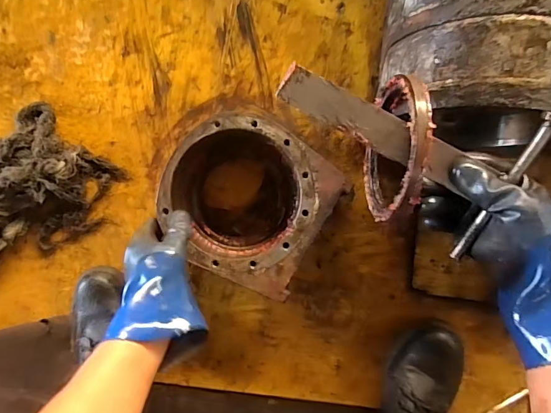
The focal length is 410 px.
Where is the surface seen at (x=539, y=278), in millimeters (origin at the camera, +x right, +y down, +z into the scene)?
(219, 60, 363)

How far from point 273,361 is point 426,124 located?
0.440 meters

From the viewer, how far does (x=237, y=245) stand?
638 mm

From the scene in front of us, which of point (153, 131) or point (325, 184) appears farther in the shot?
point (153, 131)

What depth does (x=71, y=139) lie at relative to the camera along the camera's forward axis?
0.640m

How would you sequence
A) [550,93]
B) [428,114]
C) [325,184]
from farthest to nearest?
1. [325,184]
2. [550,93]
3. [428,114]

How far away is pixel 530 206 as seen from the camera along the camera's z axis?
1.189 feet

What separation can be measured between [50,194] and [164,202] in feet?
0.707

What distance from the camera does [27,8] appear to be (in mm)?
641

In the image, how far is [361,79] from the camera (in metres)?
0.663

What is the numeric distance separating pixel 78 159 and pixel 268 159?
29.9cm

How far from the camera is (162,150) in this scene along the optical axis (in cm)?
65.3

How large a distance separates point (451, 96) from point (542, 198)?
0.135 meters

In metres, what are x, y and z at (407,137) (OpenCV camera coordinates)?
(0.121, -0.063, 0.387)

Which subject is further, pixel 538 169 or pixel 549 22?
pixel 538 169

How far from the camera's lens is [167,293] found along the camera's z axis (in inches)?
16.93

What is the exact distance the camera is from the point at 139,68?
0.650 m

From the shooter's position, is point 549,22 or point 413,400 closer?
point 549,22

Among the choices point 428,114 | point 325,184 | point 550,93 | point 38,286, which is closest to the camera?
point 428,114

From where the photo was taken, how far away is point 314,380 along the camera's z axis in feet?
2.127

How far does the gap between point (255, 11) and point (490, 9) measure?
35.7 centimetres

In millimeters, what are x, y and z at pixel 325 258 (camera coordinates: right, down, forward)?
(77, 82, 657)

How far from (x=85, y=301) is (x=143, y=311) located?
0.811 ft
